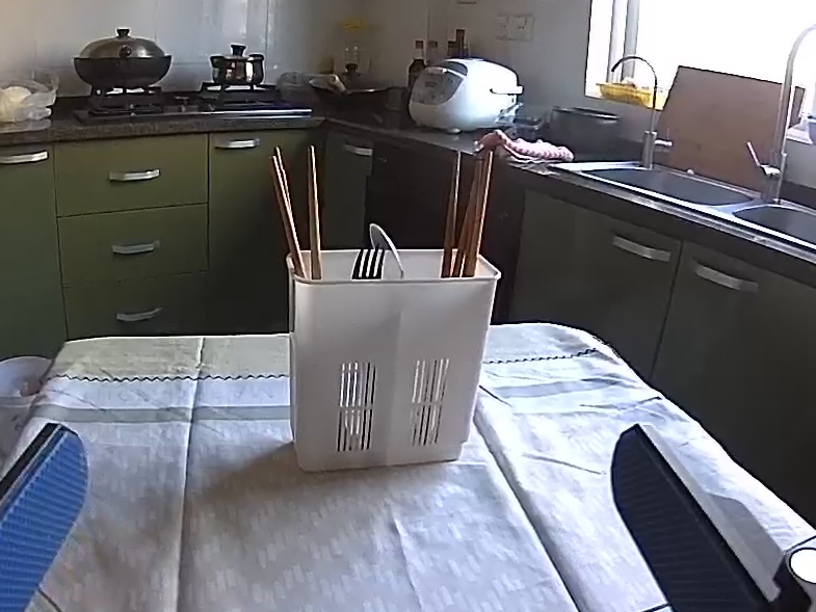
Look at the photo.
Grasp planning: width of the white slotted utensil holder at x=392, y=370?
13.8 cm

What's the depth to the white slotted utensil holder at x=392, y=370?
44.6 cm

